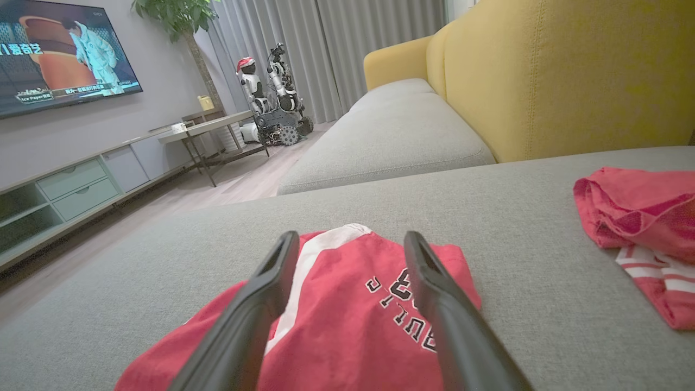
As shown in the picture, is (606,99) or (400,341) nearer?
(400,341)

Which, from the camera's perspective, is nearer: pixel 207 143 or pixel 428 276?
pixel 428 276

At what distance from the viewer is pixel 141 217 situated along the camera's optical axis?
6.254 feet

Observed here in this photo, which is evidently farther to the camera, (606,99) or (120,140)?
(120,140)

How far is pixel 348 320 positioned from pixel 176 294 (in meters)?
0.25

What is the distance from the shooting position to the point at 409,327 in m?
0.17

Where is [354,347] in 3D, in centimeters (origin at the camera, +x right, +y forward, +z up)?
(0.3, 15.1, -7.3)

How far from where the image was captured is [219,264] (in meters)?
0.34

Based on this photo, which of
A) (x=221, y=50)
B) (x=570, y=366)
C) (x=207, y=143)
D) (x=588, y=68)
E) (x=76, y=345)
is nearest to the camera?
(x=570, y=366)

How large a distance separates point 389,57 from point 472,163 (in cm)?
239.0

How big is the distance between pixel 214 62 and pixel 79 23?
168.3cm

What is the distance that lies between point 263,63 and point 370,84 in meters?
1.75

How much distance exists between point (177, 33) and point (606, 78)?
3.85 m

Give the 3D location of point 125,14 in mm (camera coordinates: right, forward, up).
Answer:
(-2110, 2387, 1907)

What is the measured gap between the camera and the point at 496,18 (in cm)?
56.8

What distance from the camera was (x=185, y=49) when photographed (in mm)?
3068

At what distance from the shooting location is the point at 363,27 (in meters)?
3.17

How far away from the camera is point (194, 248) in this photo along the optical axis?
393mm

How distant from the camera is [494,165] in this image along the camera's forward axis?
415mm

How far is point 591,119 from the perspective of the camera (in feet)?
1.51

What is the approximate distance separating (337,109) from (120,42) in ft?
7.79

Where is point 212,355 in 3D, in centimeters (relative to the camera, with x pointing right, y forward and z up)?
(-3.1, 6.0, -3.2)

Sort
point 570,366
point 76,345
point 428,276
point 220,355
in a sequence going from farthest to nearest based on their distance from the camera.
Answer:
point 76,345 → point 570,366 → point 428,276 → point 220,355
